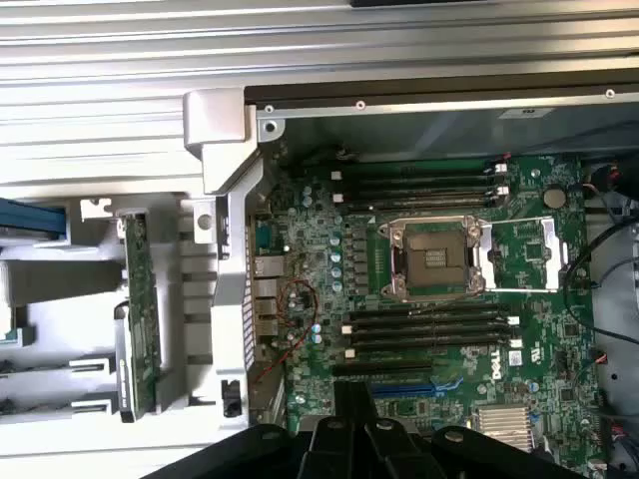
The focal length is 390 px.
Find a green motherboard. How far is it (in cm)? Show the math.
Position in the image: (375, 235)
Endpoints: (278, 319), (567, 315)
Size in the image = sqrt((567 - 278)^2 + (319 - 315)^2) = 289 px
Physical size: about 26.9 cm
Depth = focal length * physical size / size in the image = 390 * 26.9 / 289 = 36.3 cm
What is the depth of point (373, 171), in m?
0.37
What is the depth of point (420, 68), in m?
0.38
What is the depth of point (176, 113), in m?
0.39
